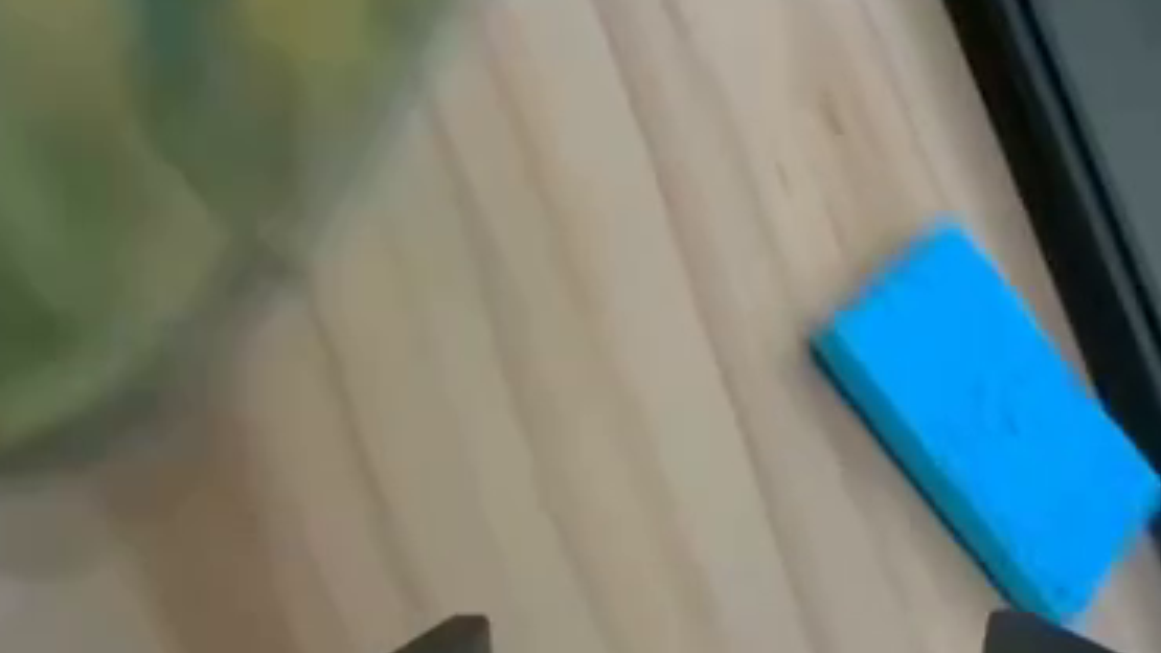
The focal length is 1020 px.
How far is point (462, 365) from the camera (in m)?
0.232
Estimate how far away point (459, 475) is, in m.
0.225
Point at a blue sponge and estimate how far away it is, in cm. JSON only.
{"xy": [1018, 456], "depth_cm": 27.7}
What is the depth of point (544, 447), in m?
0.235
